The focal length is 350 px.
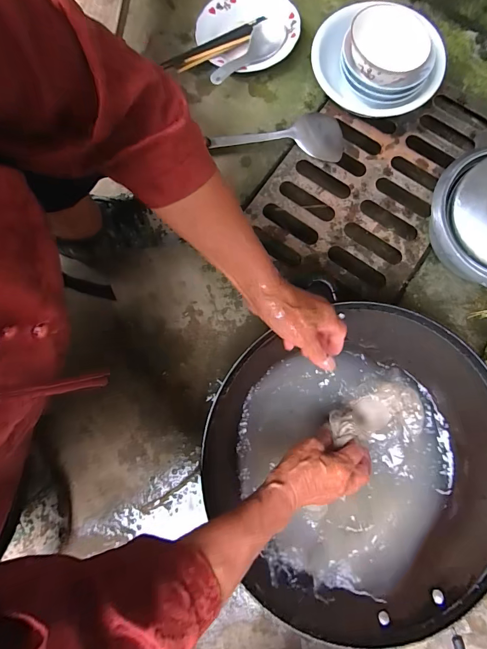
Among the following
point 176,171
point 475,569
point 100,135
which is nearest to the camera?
point 100,135

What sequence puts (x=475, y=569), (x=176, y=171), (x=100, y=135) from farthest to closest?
(x=475, y=569) → (x=176, y=171) → (x=100, y=135)

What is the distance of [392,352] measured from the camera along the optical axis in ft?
1.599

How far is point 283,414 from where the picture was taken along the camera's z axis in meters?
0.519

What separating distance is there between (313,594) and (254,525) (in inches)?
7.44

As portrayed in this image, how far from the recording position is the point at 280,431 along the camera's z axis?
0.518m

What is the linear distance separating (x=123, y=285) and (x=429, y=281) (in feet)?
1.684

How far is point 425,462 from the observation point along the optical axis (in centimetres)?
49.1

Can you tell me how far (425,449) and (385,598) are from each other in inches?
7.24

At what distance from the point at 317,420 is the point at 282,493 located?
0.504ft

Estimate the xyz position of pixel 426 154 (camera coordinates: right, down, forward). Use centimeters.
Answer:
(32.8, -30.6, 54.7)

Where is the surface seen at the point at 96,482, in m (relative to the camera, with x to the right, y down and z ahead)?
(-0.212, 0.228, 0.588)

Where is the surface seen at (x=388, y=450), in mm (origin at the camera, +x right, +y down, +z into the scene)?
(215, 177, 506)

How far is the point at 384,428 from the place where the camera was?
1.675 ft

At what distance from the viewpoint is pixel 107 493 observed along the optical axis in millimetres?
586

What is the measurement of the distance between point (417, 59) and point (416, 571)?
2.429 feet

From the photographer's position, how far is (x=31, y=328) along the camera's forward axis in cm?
26.9

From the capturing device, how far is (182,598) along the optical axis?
31.6cm

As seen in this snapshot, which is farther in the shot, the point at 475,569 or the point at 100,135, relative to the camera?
the point at 475,569

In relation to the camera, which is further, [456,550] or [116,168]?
[456,550]

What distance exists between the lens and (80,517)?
1.913ft

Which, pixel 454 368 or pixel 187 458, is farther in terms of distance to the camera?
pixel 187 458

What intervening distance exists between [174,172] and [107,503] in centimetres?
51.0
